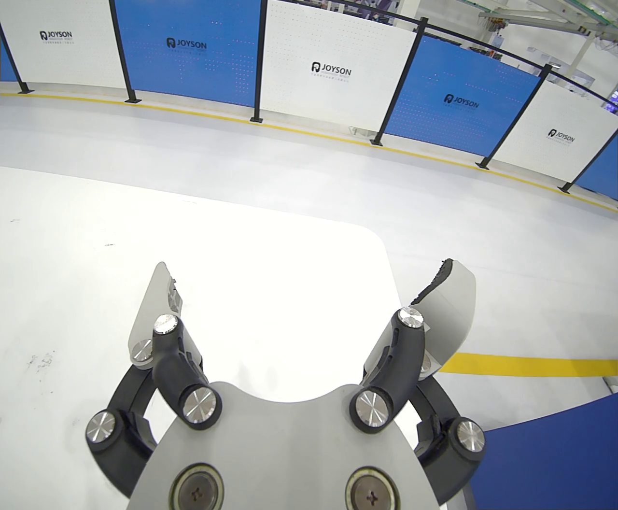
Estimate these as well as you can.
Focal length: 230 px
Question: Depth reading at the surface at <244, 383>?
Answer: Roughly 24 centimetres.

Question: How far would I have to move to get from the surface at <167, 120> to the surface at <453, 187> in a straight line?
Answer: Roughly 282 centimetres.

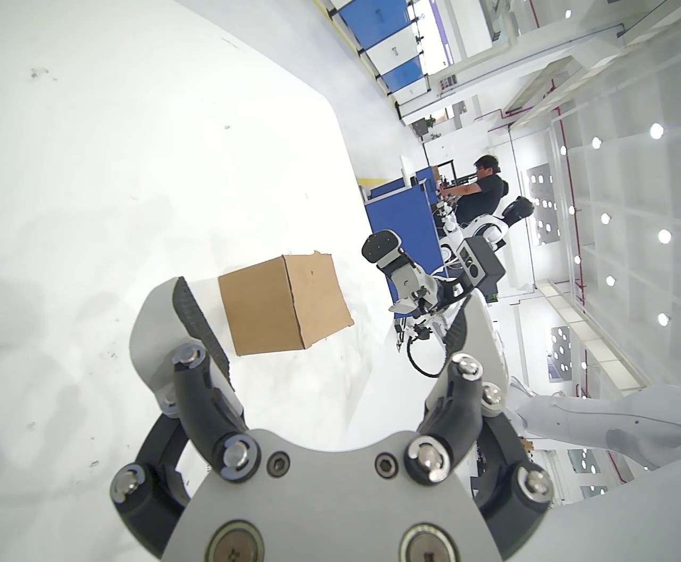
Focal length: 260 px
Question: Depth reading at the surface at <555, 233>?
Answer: Roughly 528 centimetres.

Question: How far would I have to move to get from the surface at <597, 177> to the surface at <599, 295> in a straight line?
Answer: Roughly 237 centimetres.

